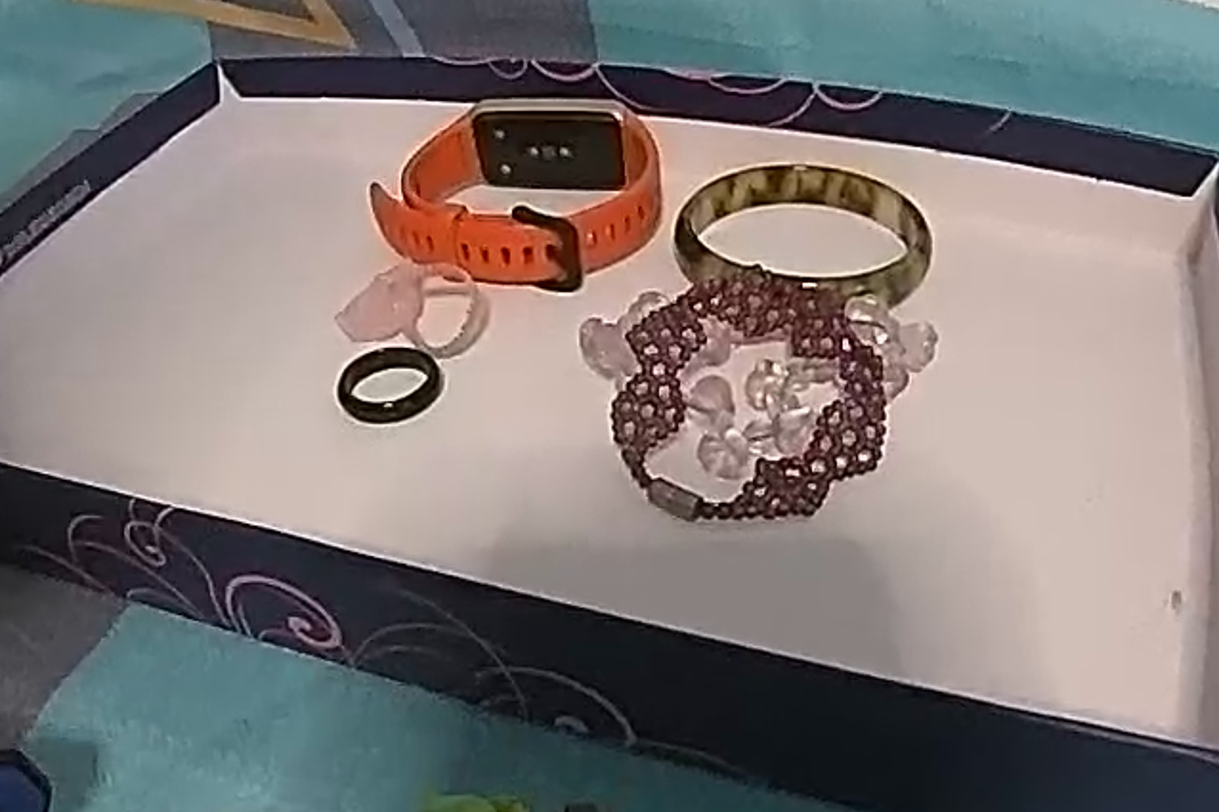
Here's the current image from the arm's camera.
Which way should the camera turn, left or right, for the navy box at (1025, 635) to still be visible after whatever is at the centre of the current view has left the frame?

right

Would tapping the navy box at (1025, 635) from the left move it closer to the middle of the image?

no

